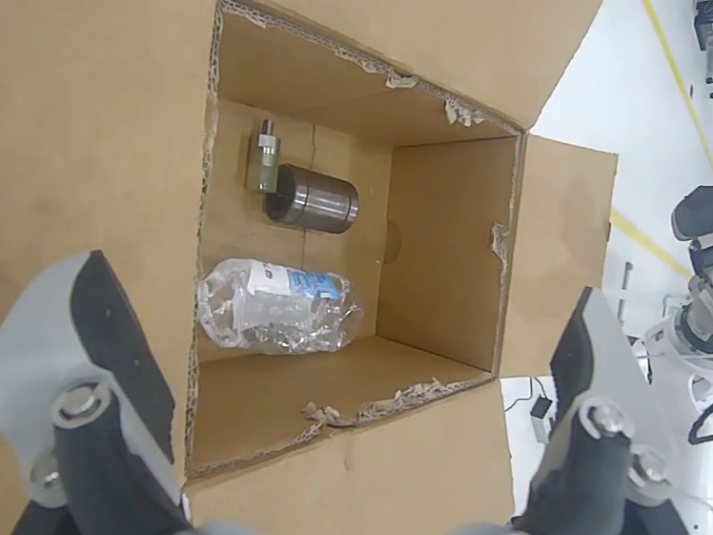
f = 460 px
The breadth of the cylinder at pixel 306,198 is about 4.9 centimetres.
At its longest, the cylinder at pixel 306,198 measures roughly 7.7 centimetres.
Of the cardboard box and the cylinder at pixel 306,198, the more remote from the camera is the cylinder.
